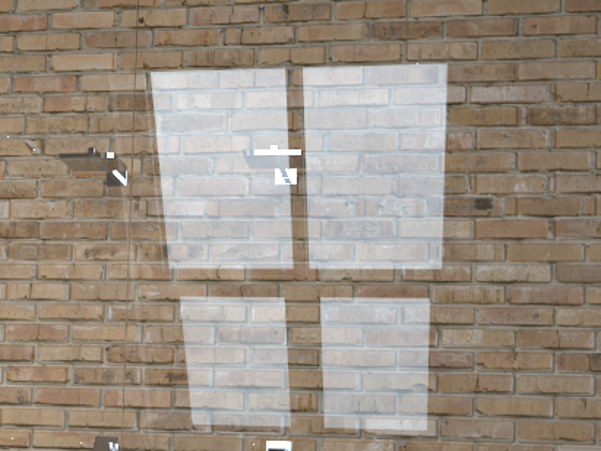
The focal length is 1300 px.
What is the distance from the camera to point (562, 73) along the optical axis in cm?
363

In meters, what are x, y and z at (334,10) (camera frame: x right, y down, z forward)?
(0.09, -0.59, 3.72)

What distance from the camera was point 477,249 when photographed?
140 inches

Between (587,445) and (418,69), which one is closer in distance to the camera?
(587,445)

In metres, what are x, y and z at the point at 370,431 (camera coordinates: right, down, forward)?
(0.19, 0.55, 3.49)

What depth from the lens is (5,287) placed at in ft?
12.0

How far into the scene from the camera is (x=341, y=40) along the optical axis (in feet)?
12.2

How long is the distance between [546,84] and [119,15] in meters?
1.21

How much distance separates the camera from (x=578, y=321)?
350 centimetres

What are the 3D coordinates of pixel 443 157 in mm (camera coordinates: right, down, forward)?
(383, -180, 3614)

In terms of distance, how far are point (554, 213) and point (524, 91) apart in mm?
341

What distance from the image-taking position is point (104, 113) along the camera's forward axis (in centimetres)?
373

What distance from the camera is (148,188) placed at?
145 inches

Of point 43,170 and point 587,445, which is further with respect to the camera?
point 43,170

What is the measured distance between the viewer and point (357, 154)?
3.64 meters

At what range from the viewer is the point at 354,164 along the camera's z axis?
143 inches

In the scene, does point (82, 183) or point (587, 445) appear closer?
point (587, 445)

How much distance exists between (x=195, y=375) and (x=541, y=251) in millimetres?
984

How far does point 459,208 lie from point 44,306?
3.87ft

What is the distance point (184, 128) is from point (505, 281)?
0.98 m

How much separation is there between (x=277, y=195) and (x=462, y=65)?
61 centimetres
